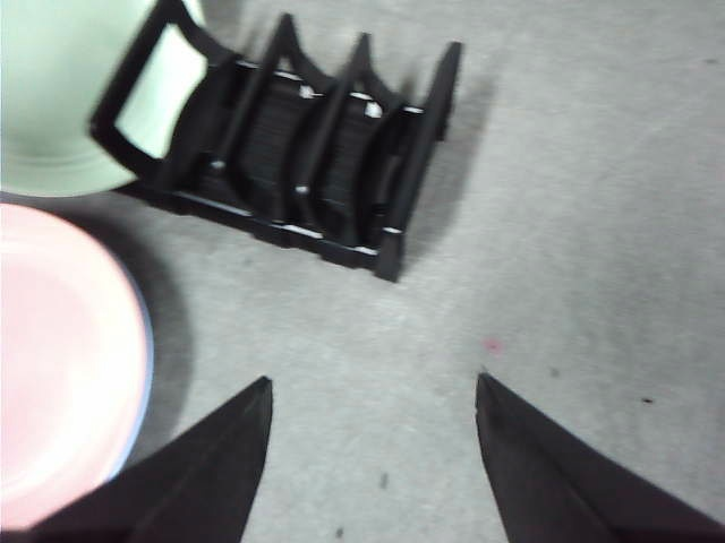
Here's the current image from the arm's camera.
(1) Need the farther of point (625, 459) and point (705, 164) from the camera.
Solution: point (705, 164)
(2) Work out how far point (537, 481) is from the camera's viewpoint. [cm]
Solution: 8.4 centimetres
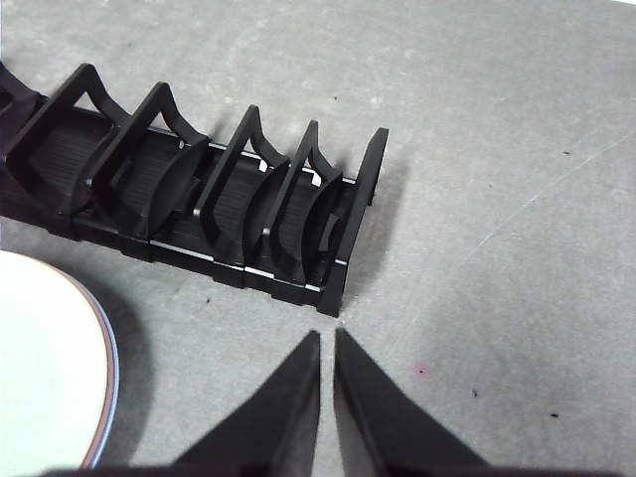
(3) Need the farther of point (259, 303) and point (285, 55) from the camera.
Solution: point (285, 55)
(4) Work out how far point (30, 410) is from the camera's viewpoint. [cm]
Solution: 27.6 centimetres
